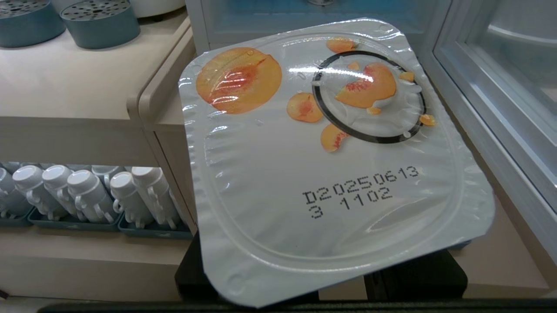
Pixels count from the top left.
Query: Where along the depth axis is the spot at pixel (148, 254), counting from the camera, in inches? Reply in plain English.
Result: It's about 30.3 inches away.
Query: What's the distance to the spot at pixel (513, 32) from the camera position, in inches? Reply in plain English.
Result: Maybe 13.2 inches.
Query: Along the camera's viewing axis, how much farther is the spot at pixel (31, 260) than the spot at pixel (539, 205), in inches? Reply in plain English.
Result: About 22.7 inches further away.
